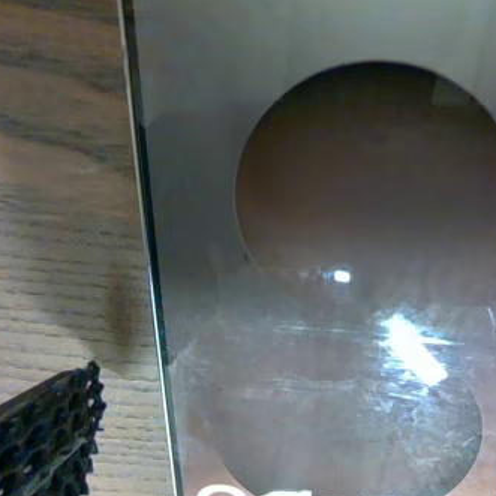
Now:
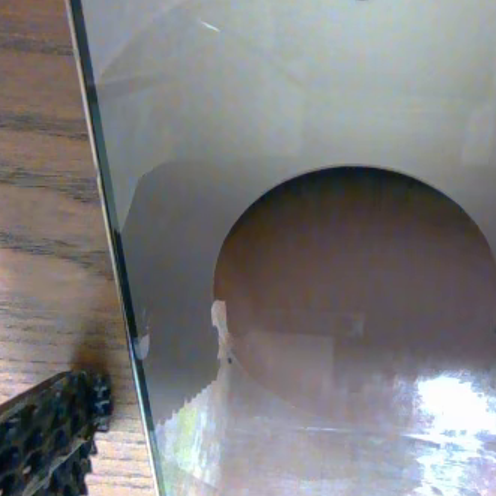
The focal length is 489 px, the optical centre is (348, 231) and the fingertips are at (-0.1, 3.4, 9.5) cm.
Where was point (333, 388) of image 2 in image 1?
[345, 288]
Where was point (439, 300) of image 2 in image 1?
[454, 207]
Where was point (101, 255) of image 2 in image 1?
[117, 149]
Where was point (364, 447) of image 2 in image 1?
[369, 348]
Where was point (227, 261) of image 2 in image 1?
[249, 158]
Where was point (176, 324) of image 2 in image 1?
[193, 225]
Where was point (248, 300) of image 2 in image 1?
[264, 197]
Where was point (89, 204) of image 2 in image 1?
[107, 94]
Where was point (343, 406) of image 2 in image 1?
[353, 306]
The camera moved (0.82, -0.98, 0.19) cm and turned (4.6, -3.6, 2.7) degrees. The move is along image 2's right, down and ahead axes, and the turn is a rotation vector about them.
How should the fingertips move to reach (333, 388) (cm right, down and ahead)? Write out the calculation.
Match in image 1: (345, 288)
Lens distortion: small
With the camera's turn undone = (345, 288) rotated by (-4.6, 3.6, -2.7) degrees = (380, 328)
Parallax in y = 328 - 388 = -60 px
Pixels from centre = 328 - 231 = 97 px
Depth = (focal length · move down - pixels from centre · move ahead) / parallax = (489 · (-0.98) - 97 · 0.19) / (-60) = (-479.22 - 18.43) / (-60) = -497.65 / (-60) = 8.3 cm
Right of the camera = (x - centre x) · depth / focal length = (333 - 348) · 8.3 / 489 = -0.3 cm
Down from the camera = (y - centre y) · depth / focal length = (388 - 231) · 8.3 / 489 = 2.7 cm
Offset = (right, down, depth) - fingertips = (-0.3, 2.7, 8.3) - (-0.1, 3.4, 9.5) = (-0.2, -0.7, -1.2) cm
Would the fingertips close on that exact spot? maybe
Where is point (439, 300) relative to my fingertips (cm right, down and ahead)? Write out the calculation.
Match in image 1: (454, 207)
Lens distortion: small
With the camera's turn undone = (454, 207) rotated by (-4.6, 3.6, -2.7) degrees = (486, 240)
Parallax in y = 240 - 300 = -60 px
Pixels from centre = 240 - 231 = 9 px
Depth = (focal length · move down - pixels from centre · move ahead) / parallax = (489 · (-0.98) - 9 · 0.19) / (-60) = (-479.22 - 1.71) / (-60) = -480.93 / (-60) = 8.0 cm
Right of the camera = (x - centre x) · depth / focal length = (439 - 348) · 8.0 / 489 = 1.5 cm
Down from the camera = (y - centre y) · depth / focal length = (300 - 231) · 8.0 / 489 = 1.1 cm
Offset = (right, down, depth) - fingertips = (1.5, 1.1, 8.0) - (-0.1, 3.4, 9.5) = (1.6, -2.3, -1.5) cm
Would the fingertips close on that exact spot? no
